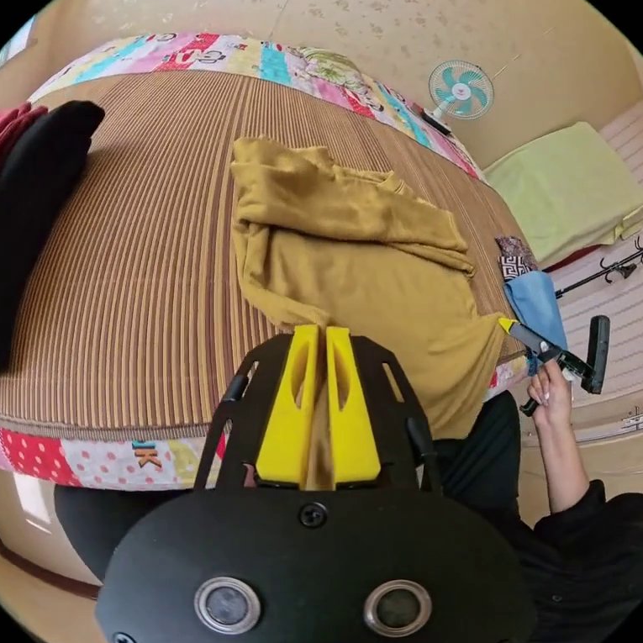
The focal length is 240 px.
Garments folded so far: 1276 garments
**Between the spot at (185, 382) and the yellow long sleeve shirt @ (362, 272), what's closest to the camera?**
The spot at (185, 382)

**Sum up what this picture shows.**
A person is using hand-held grippers near a mustard-coloured top laid out on a bed with a striped mat.

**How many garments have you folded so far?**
1276 garments

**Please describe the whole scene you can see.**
A mustard-yellow long-sleeved top lies on a brown striped mat covering a bed, with a black gripper with yellow fingers in the foreground. A person in dark clothing sits at the edge of the bed holding another gripper with a yellow tip. A fan, a light green cloth and some other fabric items are around the bed.

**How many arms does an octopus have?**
Eight

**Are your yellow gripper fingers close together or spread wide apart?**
Close together

